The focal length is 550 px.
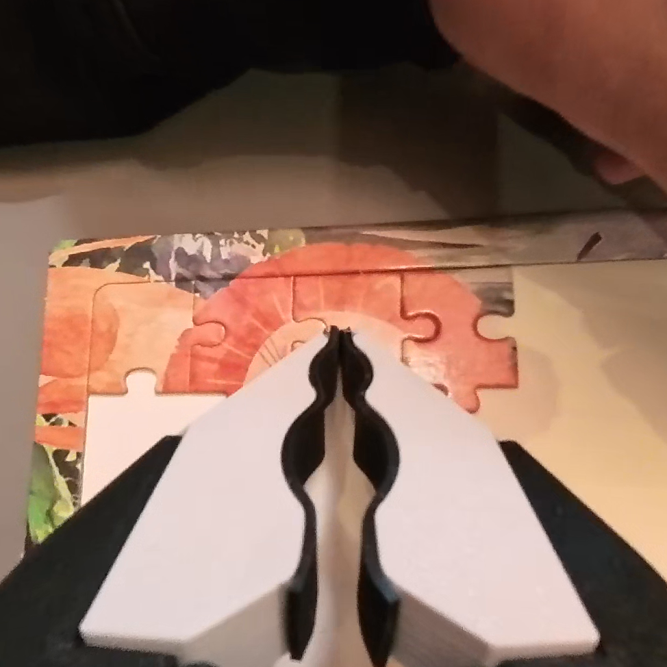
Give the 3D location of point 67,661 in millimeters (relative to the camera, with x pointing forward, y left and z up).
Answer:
(59, 30, -37)

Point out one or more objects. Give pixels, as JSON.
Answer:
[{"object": "white inner board", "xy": [611, 508]}]

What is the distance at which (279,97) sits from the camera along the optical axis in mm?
184

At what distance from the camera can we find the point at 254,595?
66 mm

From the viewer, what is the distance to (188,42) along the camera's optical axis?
14.8cm

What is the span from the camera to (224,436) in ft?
0.308

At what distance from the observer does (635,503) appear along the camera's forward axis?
0.137m

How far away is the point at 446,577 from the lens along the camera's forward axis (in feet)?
0.225

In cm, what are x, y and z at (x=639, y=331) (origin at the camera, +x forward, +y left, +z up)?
(14.9, -8.3, -0.1)

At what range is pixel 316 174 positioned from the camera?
176 millimetres

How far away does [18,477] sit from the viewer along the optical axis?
164 mm
